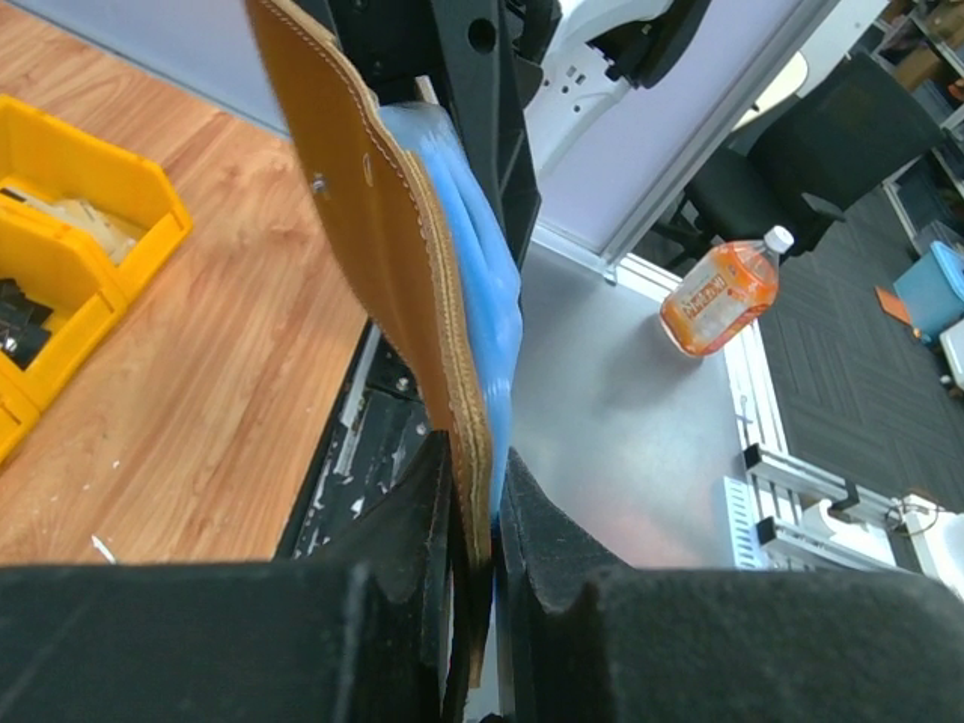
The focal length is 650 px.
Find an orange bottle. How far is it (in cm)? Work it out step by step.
Position in the image: (725, 292)
Opposite edges: (671, 338), (790, 234)
Apparent span = √((790 - 671)² + (338 - 234)²) = 158 px
Actual span ≈ 20.1 cm
Distance from the camera = focal length × actual span / apparent span = 650 × 20.1 / 158 = 82.7 cm
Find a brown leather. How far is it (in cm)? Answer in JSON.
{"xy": [392, 214], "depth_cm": 11.7}
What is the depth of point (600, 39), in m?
0.514
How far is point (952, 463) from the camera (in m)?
2.936
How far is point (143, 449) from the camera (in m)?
0.513
